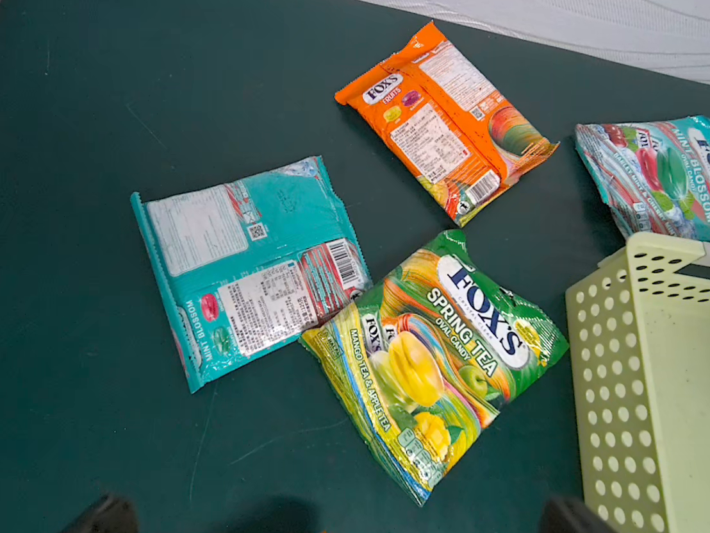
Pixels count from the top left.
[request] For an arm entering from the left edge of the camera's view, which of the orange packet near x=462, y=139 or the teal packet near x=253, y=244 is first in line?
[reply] the teal packet
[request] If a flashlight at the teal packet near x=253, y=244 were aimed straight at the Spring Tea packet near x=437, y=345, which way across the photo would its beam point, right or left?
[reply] right
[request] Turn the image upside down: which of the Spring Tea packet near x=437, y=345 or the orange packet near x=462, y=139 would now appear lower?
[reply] the orange packet
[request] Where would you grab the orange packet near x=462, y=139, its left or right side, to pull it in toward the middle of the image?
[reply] left
